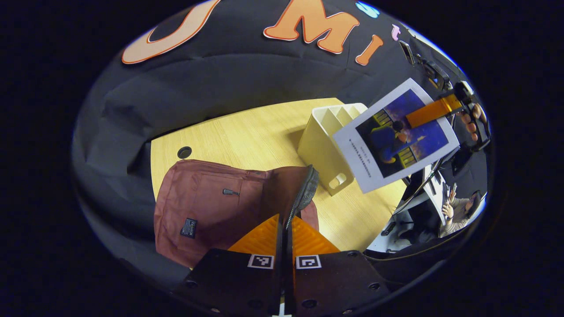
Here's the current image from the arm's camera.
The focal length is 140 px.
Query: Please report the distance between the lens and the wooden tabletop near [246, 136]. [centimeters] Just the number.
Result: 45.5
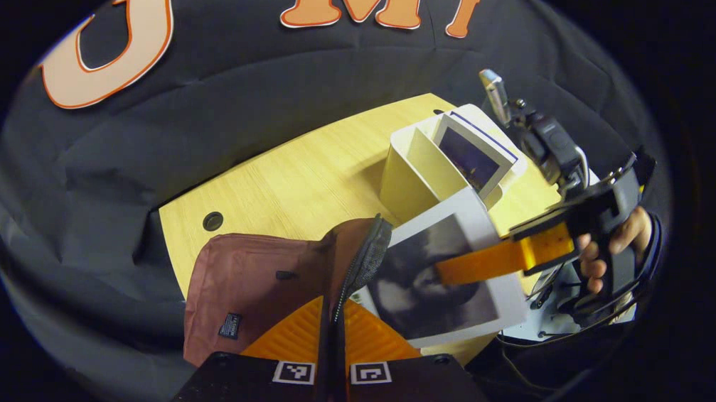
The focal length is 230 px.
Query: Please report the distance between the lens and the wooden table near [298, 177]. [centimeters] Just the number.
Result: 50.0
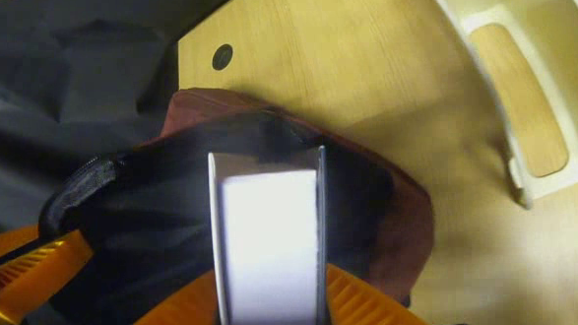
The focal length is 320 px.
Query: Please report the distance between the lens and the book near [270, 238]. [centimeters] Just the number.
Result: 9.9
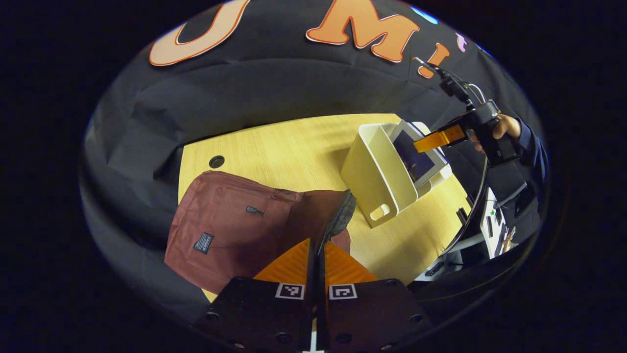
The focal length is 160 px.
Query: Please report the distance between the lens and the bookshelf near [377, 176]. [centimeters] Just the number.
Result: 28.4
